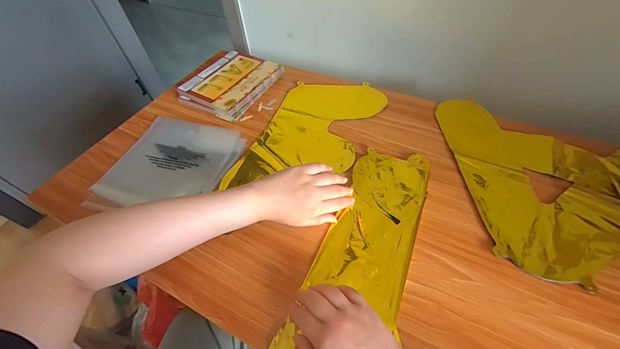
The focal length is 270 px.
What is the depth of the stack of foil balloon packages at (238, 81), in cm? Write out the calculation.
Endpoints: (178, 98), (283, 69)
Actual size ≈ 25.9 cm
Size in the image = √((283 − 178)² + (98 − 69)²) = 109 px
Depth = focal length × actual size ÷ size in the image = 270 × 25.9 ÷ 109 = 64.2 cm
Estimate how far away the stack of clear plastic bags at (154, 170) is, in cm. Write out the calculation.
Endpoints: (82, 205), (246, 140)
Actual size ≈ 33.4 cm
Size in the image = √((246 − 82)² + (205 − 140)²) = 176 px
Depth = focal length × actual size ÷ size in the image = 270 × 33.4 ÷ 176 = 51.2 cm
